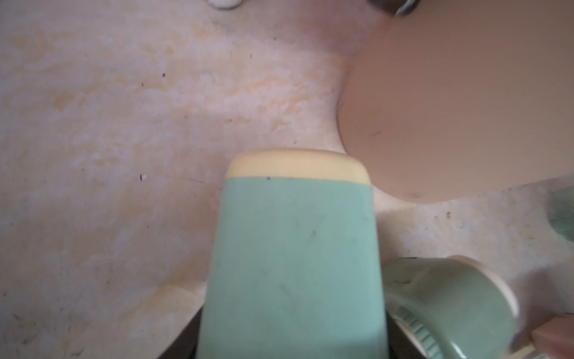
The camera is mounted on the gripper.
- the spot at pixel (310,78) depth (from camera): 0.271 metres
- 3D dist the spot at pixel (413,42) to the spot at pixel (196,197): 0.208 metres
- viewer distance to the spot at pixel (494,292): 0.132 metres
- the spot at pixel (413,42) distance from lens: 0.130 metres
- the spot at pixel (445,85) camera distance: 0.124 metres
- depth diff the spot at pixel (196,197) - the spot at pixel (282,262): 0.133 metres
- the spot at pixel (494,292) distance from the spot at pixel (282,262): 0.160 metres
- estimated depth of the spot at pixel (384,76): 0.160 metres
